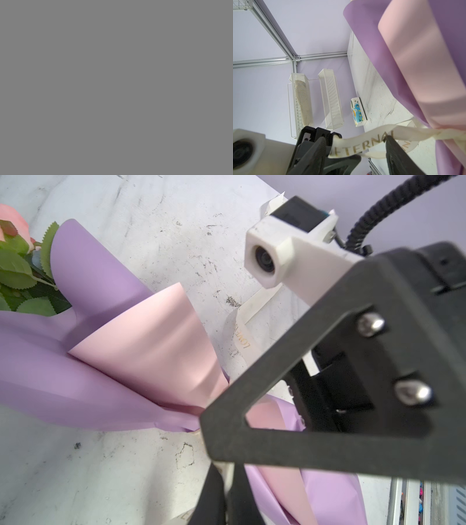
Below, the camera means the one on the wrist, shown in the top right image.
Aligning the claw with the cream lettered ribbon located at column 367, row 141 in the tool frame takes 1.4 cm right and 0.2 cm up.
